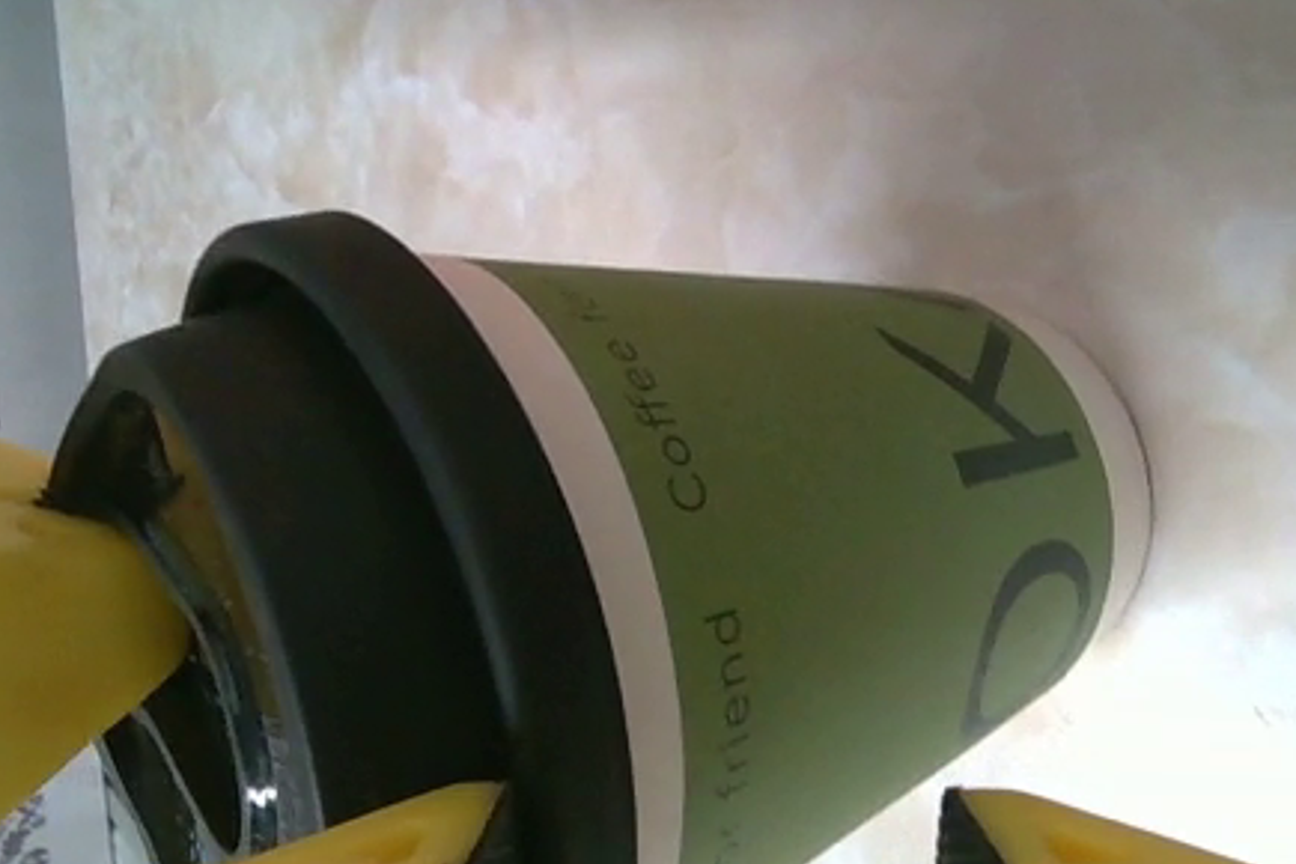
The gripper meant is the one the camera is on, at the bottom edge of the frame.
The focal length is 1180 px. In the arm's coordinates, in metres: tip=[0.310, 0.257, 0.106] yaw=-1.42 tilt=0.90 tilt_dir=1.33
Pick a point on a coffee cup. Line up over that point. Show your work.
Coffee cup: at (823, 540)
Where the gripper would land: (1284, 593)
Gap right in the picture ≈ -0.012 m
Gap up in the picture ≈ 0.019 m
Picture right, in the arm's axes = (cos(yaw), sin(yaw)) = (cos(-1.42), sin(-1.42)) = (0.150, -0.989)
Picture up, in the arm's axes = (-sin(yaw), cos(yaw)) = (0.989, 0.150)
Move = gap right × picture right + gap up × picture up = -0.012 × (0.150, -0.989) + 0.019 × (0.989, 0.150) = (0.017, 0.015) m
New position = tip + move = (0.310, 0.257) + (0.017, 0.015) = (0.327, 0.272) m
Distance to move = √(0.017² + 0.015²) = 0.023 m
Lined up before moving (within 0.02 m)? 0.023 ≥ 0.02, so no
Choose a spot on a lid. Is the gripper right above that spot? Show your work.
Lid: at (379, 630)
Where the gripper would land: (1284, 593)
Gap right in the picture ≈ -0.019 m
Gap up in the picture ≈ 0.018 m, ignoring height (the point only appears below the landing spot because of the viewpoint)
Picture right, in the arm's axes = (cos(yaw), sin(yaw)) = (cos(-1.42), sin(-1.42)) = (0.150, -0.989)
Picture up, in the arm's axes = (-sin(yaw), cos(yaw)) = (0.989, 0.150)
Move = gap right × picture right + gap up × picture up = -0.019 × (0.150, -0.989) + 0.018 × (0.989, 0.150) = (0.015, 0.021) m
New position = tip + move = (0.310, 0.257) + (0.015, 0.021) = (0.325, 0.278) m
Distance to move = √(0.015² + 0.021²) = 0.026 m
Lined up (within 0.02 m)? 0.026 ≥ 0.02, so no
